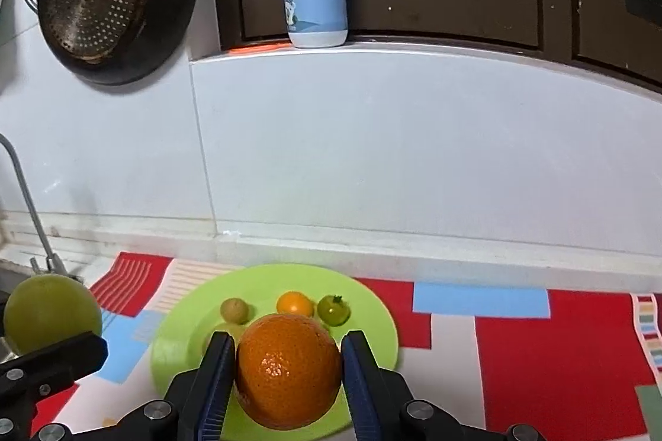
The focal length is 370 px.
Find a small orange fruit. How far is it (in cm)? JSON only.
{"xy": [293, 301], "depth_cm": 33.7}
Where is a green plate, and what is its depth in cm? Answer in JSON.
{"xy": [181, 336], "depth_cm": 33.1}
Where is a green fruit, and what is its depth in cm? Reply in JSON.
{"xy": [50, 309], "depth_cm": 13.0}
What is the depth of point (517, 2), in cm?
26.5
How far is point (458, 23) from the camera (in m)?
0.301
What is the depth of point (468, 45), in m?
0.307
